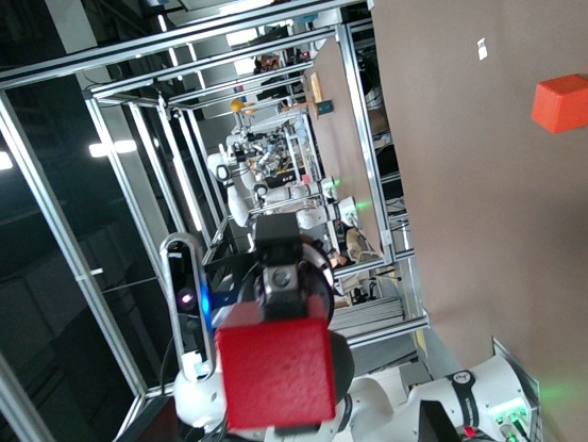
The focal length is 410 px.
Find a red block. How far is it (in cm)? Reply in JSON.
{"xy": [565, 98], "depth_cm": 48.9}
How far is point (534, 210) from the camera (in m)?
0.698
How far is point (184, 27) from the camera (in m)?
1.215
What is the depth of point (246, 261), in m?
0.362
